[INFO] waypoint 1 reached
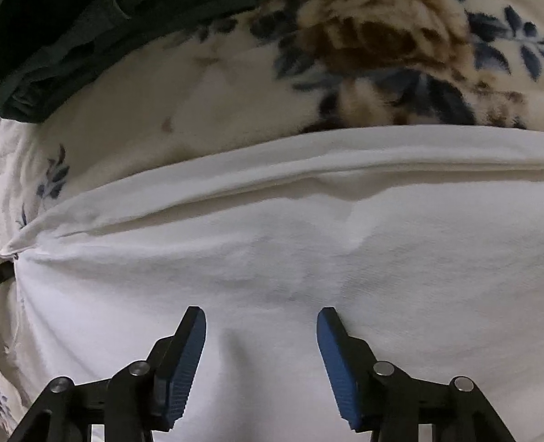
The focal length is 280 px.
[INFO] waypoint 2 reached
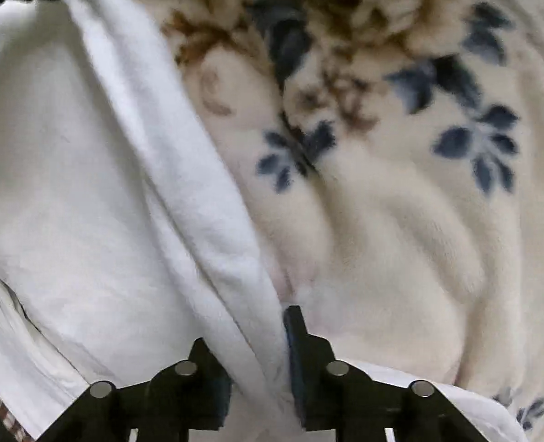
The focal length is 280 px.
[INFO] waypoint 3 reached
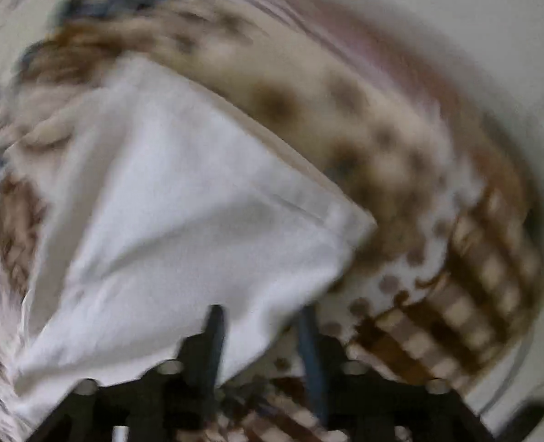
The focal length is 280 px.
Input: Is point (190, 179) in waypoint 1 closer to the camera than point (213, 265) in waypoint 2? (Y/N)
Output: N
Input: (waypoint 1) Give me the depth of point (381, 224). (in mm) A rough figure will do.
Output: 105 millimeters
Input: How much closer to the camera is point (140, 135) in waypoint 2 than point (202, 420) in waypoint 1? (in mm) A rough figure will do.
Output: 30 millimeters
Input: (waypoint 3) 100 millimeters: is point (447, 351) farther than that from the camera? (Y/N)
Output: Y
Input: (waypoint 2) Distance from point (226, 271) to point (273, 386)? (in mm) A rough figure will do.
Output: 47 millimeters
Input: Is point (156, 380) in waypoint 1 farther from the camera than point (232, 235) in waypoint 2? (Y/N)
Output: N
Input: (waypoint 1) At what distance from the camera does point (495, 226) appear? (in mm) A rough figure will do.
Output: 93 millimeters
